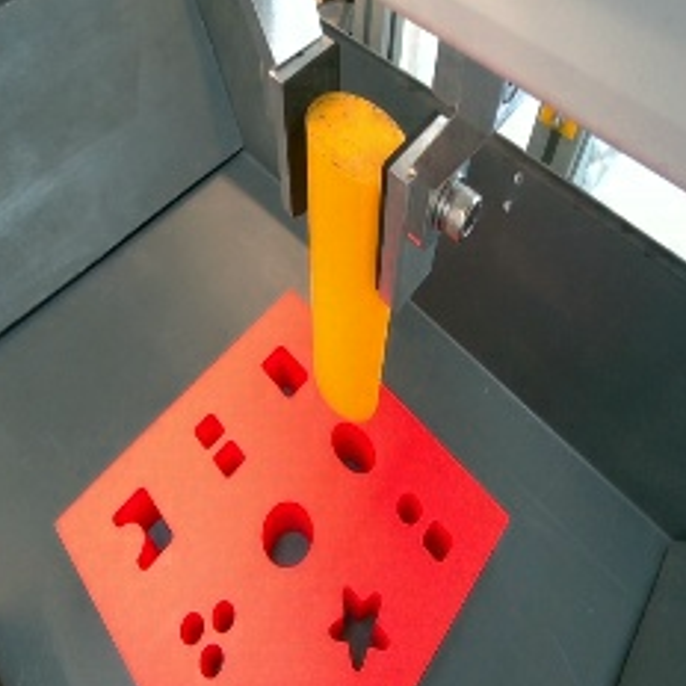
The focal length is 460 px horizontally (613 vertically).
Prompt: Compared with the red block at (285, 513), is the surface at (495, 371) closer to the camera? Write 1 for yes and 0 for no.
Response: 0

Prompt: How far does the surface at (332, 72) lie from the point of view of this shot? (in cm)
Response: 13.6 cm

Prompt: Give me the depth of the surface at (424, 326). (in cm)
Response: 46.1 cm

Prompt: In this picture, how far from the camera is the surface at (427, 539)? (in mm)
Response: 342 mm

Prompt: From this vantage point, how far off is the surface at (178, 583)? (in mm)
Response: 300 mm

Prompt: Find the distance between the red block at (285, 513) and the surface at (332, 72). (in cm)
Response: 26.0 cm

